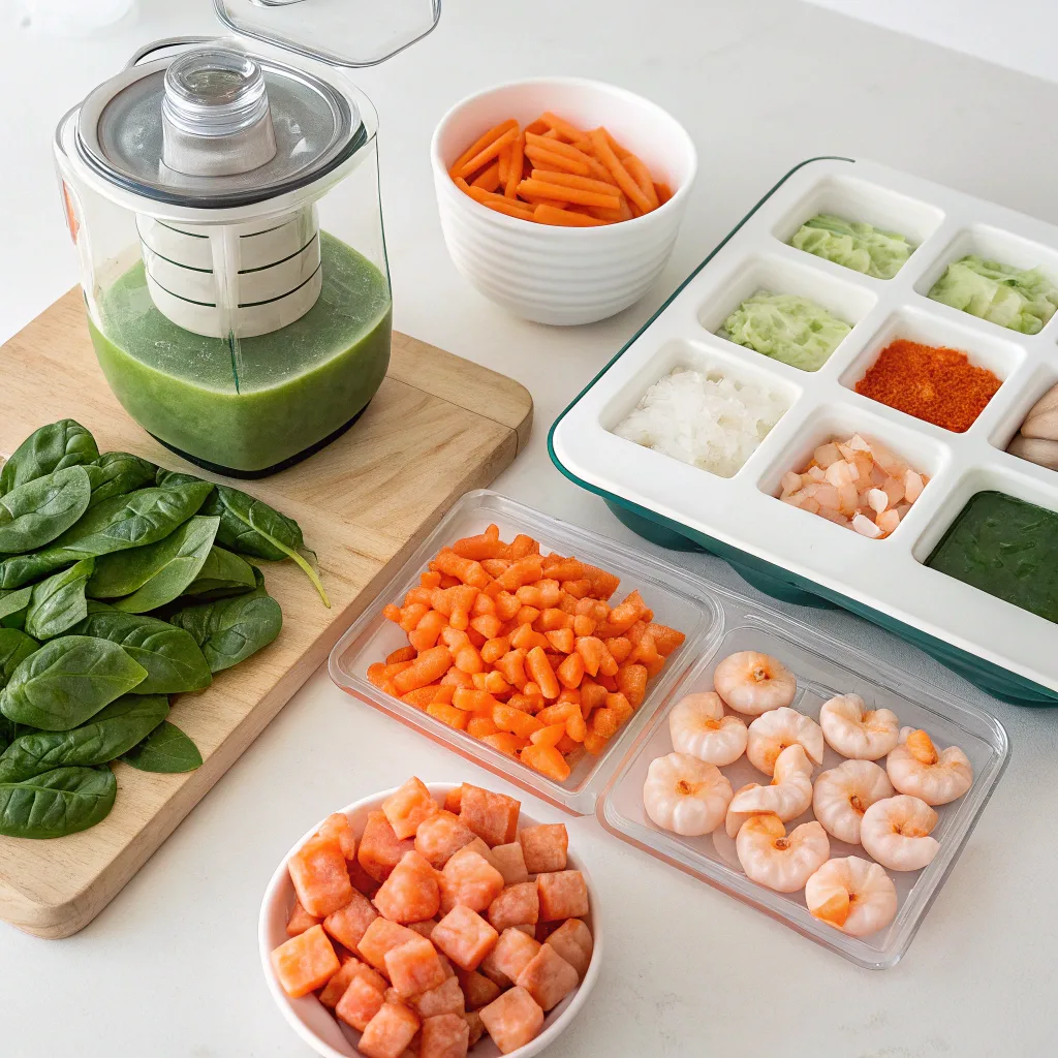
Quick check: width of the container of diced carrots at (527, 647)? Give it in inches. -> About 5.6 in, judging by the image.
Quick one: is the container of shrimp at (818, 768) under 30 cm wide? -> Yes
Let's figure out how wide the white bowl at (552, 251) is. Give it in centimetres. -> Just about 11.9 cm.
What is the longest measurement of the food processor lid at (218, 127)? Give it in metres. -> Roughly 0.111 m at its longest.
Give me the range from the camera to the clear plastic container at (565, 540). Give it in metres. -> Its depth is about 0.854 m.
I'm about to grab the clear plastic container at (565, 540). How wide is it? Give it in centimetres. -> That'd be about 12.5 cm.
